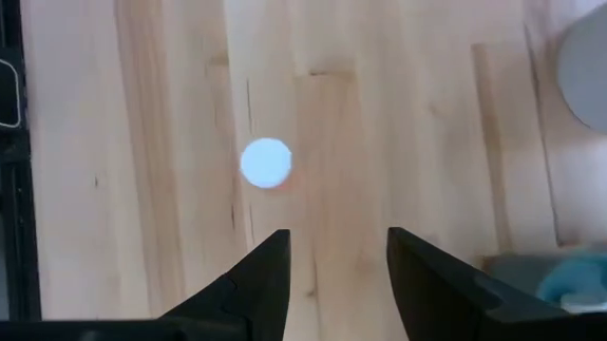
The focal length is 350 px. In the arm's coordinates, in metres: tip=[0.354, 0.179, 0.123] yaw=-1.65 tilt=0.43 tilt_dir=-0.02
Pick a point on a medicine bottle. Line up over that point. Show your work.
Medicine bottle: pixel (265, 163)
Going straight down, the gripper lands at: (334, 227)
Error right in the picture ≈ -0.037 m
Error up in the picture ≈ 0.035 m
Picture right, in the arm's axes = (cos(yaw), sin(yaw)) = (cos(-1.65), sin(-1.65)) = (-0.079, -0.997)
Picture up, in the arm's axes = (-sin(yaw), cos(yaw)) = (0.997, -0.079)
Move = error right × picture right + error up × picture up = -0.037 × (-0.079, -0.997) + 0.035 × (0.997, -0.079) = (0.038, 0.034) m
New position = tip + move = (0.354, 0.179) + (0.038, 0.034) = (0.392, 0.213) m
Length of the move = √(0.038² + 0.034²) = 0.051 m
Lined up before moving (within 0.02 m)? 0.051 ≥ 0.02, so no
